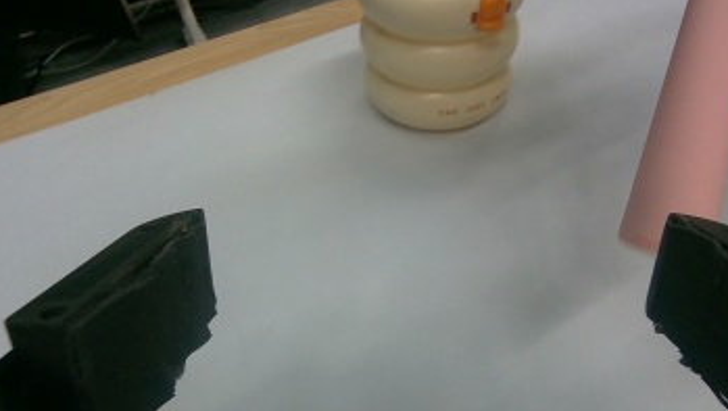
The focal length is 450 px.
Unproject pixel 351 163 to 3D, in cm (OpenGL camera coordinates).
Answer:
(-0.7, 2.7, -29.0)

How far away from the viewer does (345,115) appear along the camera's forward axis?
12.74 inches

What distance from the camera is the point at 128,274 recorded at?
0.068 metres

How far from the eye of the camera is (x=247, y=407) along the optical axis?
195 mm

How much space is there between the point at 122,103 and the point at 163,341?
1.115 feet

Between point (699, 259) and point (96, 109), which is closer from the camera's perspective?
point (699, 259)

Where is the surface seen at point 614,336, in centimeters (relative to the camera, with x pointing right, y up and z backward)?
(11.5, -6.0, -20.0)

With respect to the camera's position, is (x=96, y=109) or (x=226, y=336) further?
(x=96, y=109)

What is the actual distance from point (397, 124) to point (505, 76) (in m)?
0.078

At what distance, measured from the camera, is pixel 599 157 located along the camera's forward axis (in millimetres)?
275

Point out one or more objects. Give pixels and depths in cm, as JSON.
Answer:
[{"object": "cream ringed cup", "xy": [437, 40], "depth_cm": 25.5}, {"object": "handle", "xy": [699, 99], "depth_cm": 16.2}]

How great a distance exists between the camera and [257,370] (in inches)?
8.12

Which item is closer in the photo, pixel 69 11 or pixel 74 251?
pixel 74 251

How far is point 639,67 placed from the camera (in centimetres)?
33.3

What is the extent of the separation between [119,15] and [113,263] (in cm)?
169.1

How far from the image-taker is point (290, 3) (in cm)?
182.1

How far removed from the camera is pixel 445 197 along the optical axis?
265mm

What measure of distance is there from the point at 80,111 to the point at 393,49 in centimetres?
28.4
